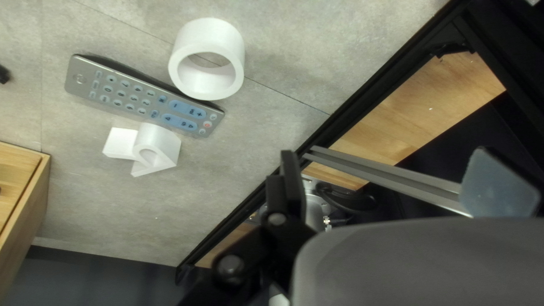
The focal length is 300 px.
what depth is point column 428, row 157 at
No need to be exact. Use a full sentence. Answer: The distance from the camera to point column 428, row 157 is 42cm.
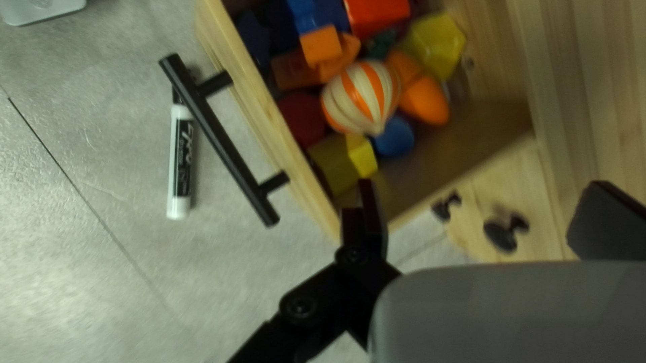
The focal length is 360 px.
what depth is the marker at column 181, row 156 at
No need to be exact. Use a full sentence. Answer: The distance from the camera to the marker at column 181, row 156 is 29cm.
